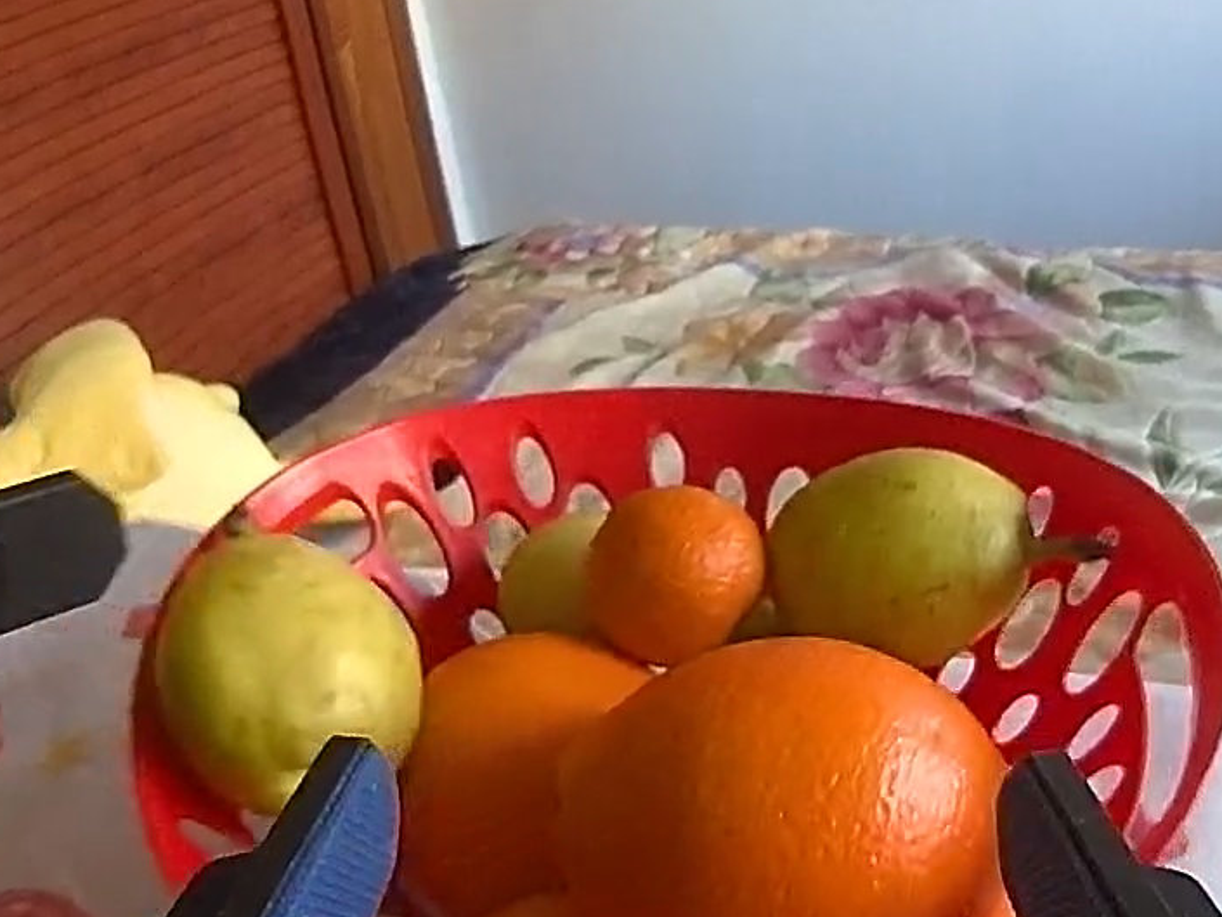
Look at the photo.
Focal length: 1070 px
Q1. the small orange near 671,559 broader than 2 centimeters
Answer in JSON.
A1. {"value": true}

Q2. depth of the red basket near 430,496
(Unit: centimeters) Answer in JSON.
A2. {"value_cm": 31}

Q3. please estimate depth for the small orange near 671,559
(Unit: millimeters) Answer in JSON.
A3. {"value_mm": 252}

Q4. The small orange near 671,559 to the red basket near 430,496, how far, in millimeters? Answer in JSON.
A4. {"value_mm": 97}

